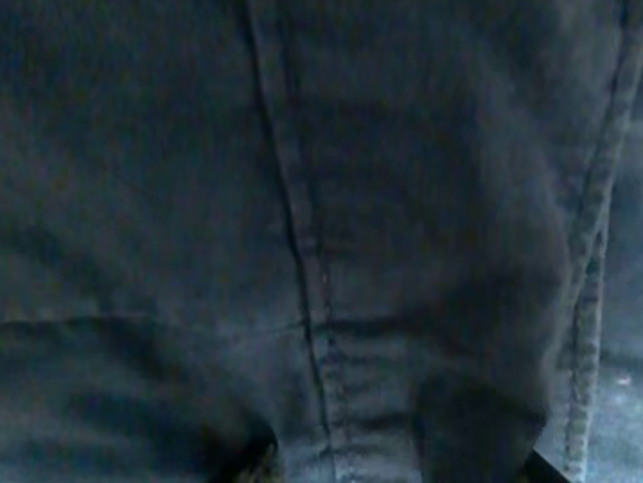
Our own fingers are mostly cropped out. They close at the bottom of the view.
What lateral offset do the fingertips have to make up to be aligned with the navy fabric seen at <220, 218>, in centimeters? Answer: That's 2.1 centimeters left.
